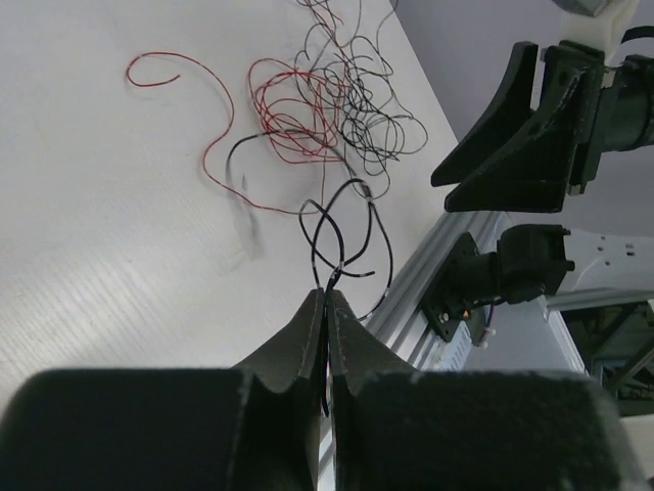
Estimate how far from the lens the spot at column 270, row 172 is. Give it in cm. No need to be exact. 38
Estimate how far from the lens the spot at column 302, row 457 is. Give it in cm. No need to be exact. 6
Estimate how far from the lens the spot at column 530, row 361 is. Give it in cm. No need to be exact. 71
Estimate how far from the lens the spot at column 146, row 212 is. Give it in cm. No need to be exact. 29
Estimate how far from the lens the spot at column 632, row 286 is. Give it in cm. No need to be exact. 46
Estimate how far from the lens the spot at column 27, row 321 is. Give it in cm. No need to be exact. 23
